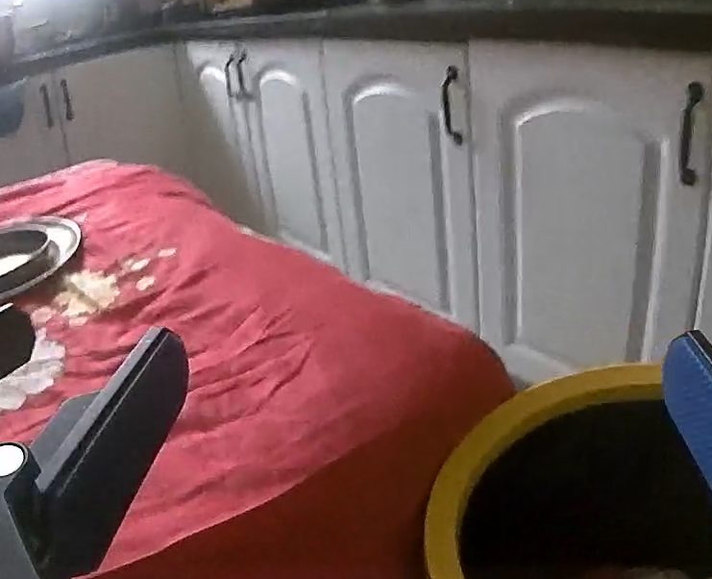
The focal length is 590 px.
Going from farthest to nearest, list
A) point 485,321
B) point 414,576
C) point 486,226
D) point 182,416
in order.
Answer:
point 485,321, point 486,226, point 182,416, point 414,576

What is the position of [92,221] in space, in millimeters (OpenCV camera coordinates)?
(-298, -64, 616)

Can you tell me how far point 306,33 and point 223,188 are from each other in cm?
77.9

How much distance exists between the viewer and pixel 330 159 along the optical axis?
125.7cm

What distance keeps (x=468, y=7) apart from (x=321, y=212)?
691 mm

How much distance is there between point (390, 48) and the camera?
0.97 metres

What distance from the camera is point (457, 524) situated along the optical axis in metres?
0.33

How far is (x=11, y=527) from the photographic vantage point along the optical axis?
6.5 cm

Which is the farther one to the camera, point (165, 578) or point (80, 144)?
point (80, 144)

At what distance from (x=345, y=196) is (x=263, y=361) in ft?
3.02

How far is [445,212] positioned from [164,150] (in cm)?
116.5

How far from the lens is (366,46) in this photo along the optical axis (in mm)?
1017

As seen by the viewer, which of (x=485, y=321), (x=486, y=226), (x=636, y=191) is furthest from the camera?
(x=485, y=321)

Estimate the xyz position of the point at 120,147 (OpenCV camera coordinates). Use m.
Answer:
(-0.760, -0.418, 1.738)

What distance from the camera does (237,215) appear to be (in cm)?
180.4

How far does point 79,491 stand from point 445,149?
0.94 meters

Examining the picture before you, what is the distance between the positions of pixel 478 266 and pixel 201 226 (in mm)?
576

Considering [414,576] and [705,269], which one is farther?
[705,269]

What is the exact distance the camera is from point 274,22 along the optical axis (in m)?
1.19

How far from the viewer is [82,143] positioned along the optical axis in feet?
5.43

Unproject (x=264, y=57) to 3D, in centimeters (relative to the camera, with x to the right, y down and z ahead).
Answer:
(-23.0, -54.8, 133.1)

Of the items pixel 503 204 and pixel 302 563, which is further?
pixel 503 204

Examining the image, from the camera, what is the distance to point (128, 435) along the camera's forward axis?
0.10 meters
